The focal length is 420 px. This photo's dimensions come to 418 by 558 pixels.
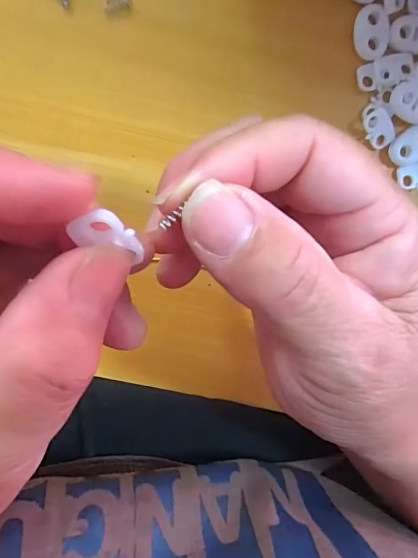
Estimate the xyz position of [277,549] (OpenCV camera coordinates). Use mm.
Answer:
(26, 102, 160)

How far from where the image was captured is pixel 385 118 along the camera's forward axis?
19.5cm

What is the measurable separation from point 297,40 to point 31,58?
123 mm

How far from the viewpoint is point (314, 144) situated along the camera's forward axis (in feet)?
0.332

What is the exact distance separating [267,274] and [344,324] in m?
0.023

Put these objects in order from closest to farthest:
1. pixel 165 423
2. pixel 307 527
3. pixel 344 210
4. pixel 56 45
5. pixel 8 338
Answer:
1. pixel 8 338
2. pixel 344 210
3. pixel 307 527
4. pixel 56 45
5. pixel 165 423

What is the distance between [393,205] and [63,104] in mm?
161

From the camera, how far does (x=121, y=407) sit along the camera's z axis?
0.219 meters

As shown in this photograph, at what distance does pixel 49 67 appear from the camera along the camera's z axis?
0.634ft

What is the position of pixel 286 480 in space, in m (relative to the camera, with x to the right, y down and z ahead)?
(0.035, 0.091, 0.191)

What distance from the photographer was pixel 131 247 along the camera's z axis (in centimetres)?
9.8

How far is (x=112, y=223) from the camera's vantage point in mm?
92

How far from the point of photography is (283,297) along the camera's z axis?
0.094 meters

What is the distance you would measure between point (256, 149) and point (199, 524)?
0.149 meters

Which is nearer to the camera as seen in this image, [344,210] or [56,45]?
[344,210]

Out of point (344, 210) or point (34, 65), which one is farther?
point (34, 65)

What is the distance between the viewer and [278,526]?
16.8cm

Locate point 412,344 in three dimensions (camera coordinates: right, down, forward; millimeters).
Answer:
(54, 17, 112)

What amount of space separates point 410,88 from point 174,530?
0.700ft

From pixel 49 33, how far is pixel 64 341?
165 mm

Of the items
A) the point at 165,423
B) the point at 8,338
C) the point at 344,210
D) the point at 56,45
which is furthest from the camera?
the point at 165,423

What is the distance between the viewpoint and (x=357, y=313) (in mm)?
101

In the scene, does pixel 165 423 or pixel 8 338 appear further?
pixel 165 423
